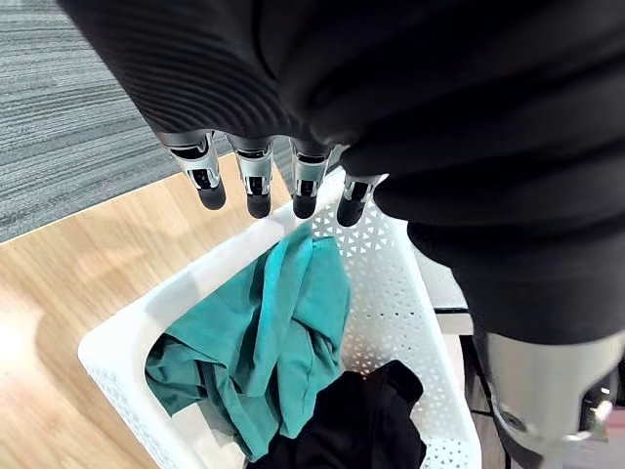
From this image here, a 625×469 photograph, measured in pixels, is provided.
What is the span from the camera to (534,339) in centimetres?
6.6

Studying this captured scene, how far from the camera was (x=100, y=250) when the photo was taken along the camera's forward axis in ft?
0.703

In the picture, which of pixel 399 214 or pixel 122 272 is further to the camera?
pixel 122 272

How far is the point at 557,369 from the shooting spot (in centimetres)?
6.8

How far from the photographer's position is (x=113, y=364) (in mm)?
126

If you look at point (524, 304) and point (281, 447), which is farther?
point (281, 447)

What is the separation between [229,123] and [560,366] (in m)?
0.099

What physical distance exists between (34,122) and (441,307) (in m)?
0.781

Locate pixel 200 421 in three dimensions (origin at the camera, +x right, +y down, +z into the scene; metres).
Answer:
(-0.104, 0.153, 0.256)

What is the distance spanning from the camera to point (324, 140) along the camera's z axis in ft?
0.215

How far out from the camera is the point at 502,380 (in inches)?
3.04

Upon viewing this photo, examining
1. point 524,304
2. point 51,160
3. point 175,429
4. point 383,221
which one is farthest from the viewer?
point 51,160

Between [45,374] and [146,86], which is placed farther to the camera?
[45,374]

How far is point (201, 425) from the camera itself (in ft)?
0.839

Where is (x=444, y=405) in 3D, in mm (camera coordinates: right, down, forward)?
(159, 207, 380)

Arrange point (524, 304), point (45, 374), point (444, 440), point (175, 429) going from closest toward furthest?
1. point (524, 304)
2. point (175, 429)
3. point (45, 374)
4. point (444, 440)

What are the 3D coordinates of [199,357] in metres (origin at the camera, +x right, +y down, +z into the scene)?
(-0.086, 0.079, 0.208)

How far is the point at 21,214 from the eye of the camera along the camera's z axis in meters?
0.521

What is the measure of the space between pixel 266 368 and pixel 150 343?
0.117 metres

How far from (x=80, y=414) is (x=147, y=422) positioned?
0.359 ft

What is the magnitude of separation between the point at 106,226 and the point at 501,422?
0.260 metres

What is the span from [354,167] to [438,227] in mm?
23

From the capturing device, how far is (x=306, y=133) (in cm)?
8.1
